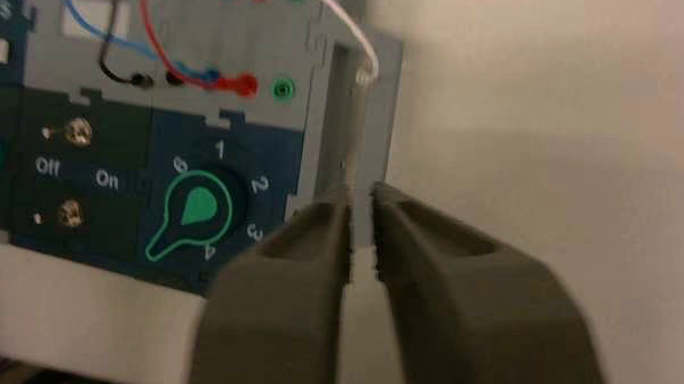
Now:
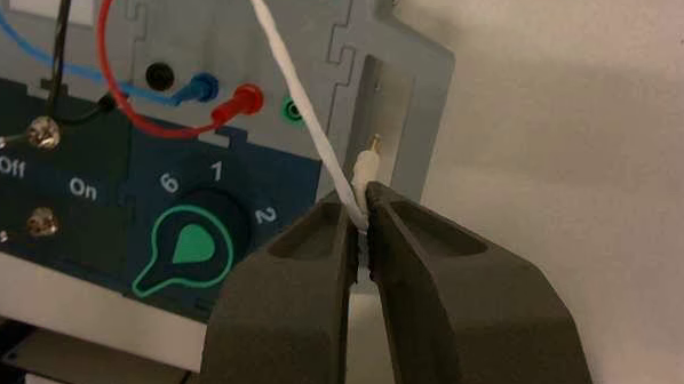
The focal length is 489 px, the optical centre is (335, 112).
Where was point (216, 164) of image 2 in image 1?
[219, 142]
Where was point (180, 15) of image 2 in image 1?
[194, 26]
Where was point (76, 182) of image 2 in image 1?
[101, 174]
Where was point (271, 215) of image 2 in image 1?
[265, 184]
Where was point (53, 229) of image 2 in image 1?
[77, 220]
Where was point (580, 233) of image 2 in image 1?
[539, 214]
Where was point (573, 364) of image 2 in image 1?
on the gripper
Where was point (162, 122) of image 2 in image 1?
[177, 113]
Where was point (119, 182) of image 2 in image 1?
[138, 169]
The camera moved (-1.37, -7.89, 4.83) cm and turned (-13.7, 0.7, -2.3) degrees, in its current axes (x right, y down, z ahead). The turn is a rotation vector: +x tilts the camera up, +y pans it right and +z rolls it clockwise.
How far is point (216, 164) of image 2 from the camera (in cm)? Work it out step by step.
Match in image 1: (219, 142)
Lens distortion: small
With the camera's turn undone = (219, 142) rotated by (13.7, -0.7, 2.3) degrees = (212, 19)
Shift in y = 19 − 164 = -145 px
Pixels from centre = 19 − 112 = -93 px
Depth = (focal length × move down − pixels from centre × move ahead) ÷ shift = (489 × (-7.89) − (-93) × 4.83) ÷ (-145) = (-3858.21 − (-449.19)) ÷ (-145) = -3409.02 ÷ (-145) = 23.5 cm
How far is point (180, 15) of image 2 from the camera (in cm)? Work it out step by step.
Match in image 1: (194, 26)
Lens distortion: small
With the camera's turn undone = (194, 26) rotated by (13.7, -0.7, 2.3) degrees = (183, -109)
Shift in y = -109 − 15 = -124 px
Pixels from centre = -109 − 112 = -221 px
Depth = (focal length × move down − pixels from centre × move ahead) ÷ shift = (489 × (-7.89) − (-221) × 4.83) ÷ (-124) = (-3858.21 − (-1067.43)) ÷ (-124) = -2790.78 ÷ (-124) = 22.5 cm
